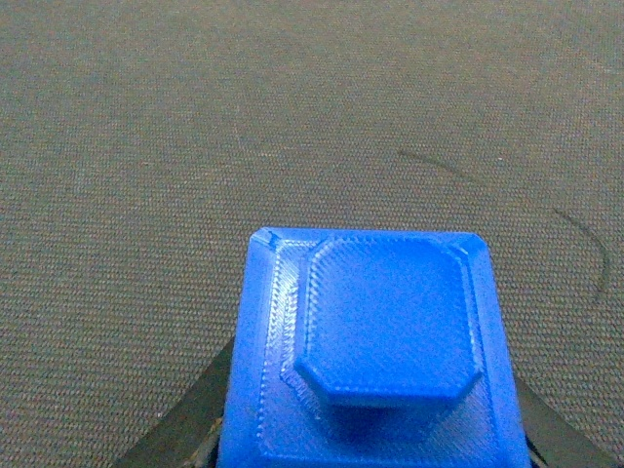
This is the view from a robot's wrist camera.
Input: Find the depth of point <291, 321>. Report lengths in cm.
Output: That's 7.0 cm.
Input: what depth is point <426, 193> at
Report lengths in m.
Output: I'd say 0.163 m.
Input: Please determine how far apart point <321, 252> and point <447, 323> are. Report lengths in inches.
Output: 0.9 in
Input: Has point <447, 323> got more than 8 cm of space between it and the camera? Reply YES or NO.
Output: NO
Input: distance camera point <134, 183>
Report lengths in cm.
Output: Estimated at 16.8 cm.
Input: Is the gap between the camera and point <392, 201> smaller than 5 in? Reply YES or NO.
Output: NO
